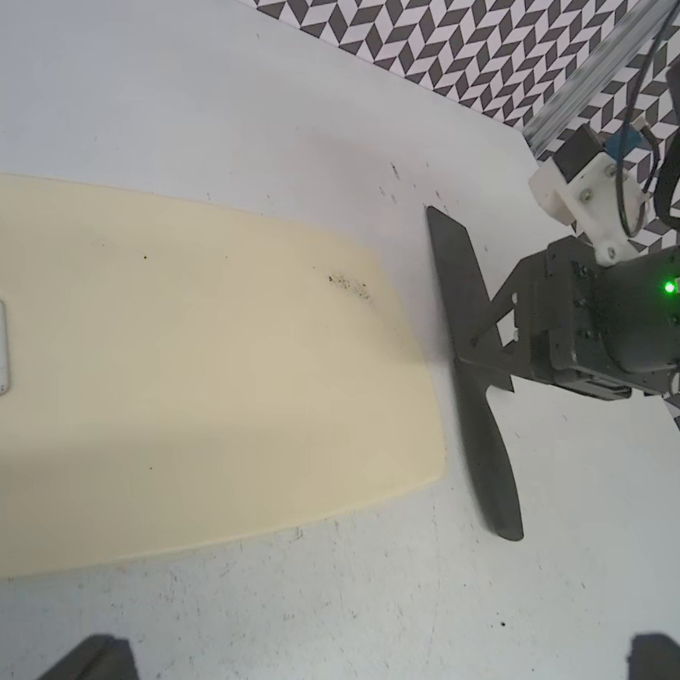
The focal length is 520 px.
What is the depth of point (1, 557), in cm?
20.2
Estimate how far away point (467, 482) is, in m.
0.370
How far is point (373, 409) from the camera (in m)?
0.349
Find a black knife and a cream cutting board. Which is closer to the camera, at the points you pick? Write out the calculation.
Black knife: at (494, 473), depth: about 38.0 cm
Cream cutting board: at (140, 367), depth: about 27.2 cm
Depths: 27.2 < 38.0
Closer: cream cutting board
